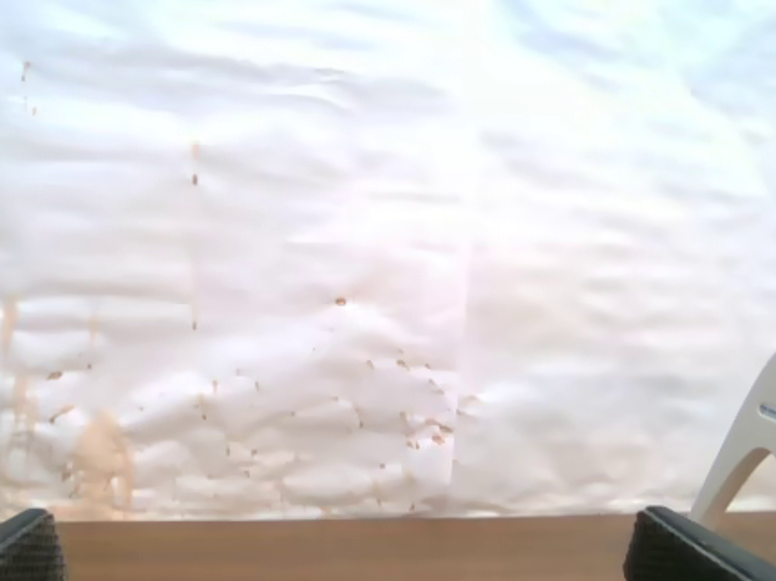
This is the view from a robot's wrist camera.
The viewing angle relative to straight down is 82°.
